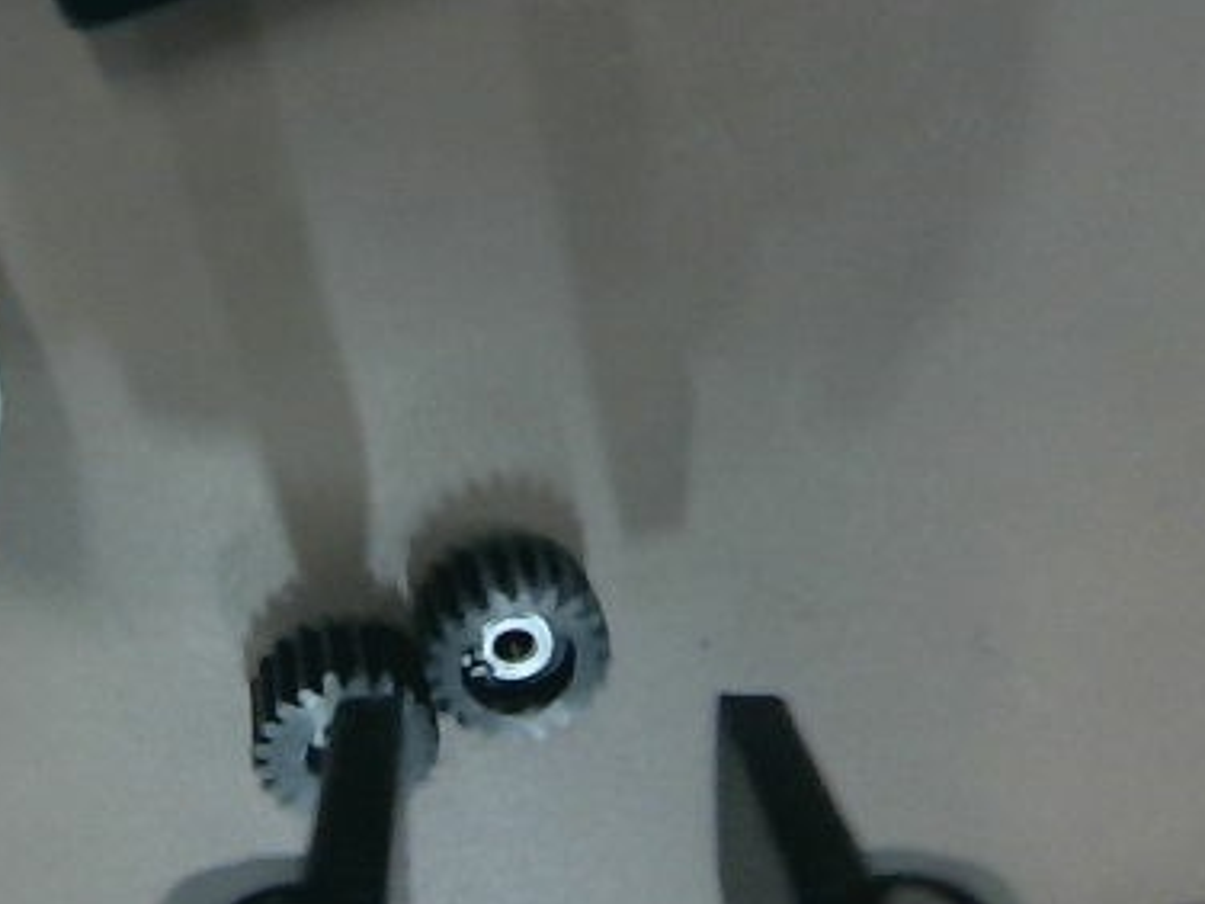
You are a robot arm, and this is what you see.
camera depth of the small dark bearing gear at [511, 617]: 16.8 centimeters
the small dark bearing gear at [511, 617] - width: 2.1 centimeters
